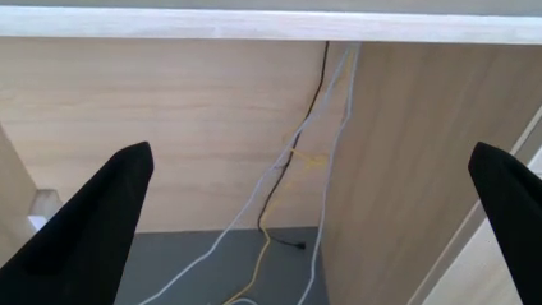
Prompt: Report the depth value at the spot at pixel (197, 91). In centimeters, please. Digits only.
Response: 86.3

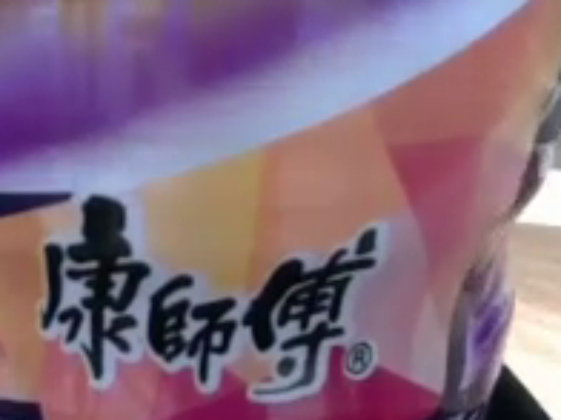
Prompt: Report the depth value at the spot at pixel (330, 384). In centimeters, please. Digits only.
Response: 7.1

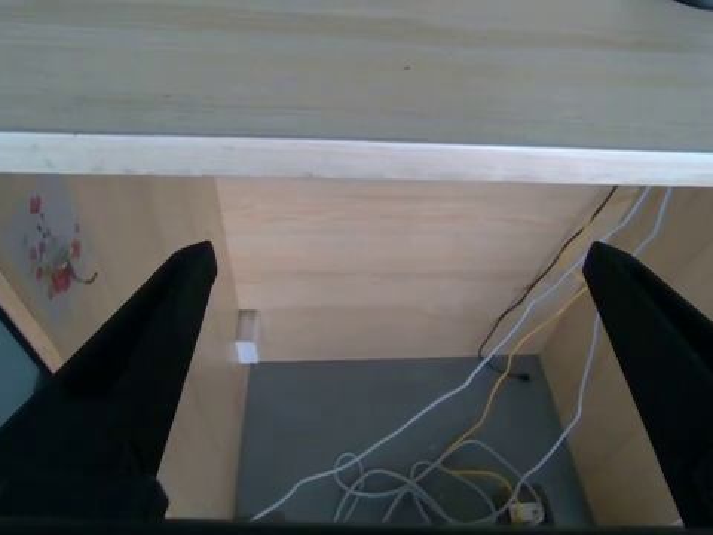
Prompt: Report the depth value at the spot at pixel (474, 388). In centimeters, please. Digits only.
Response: 114.7

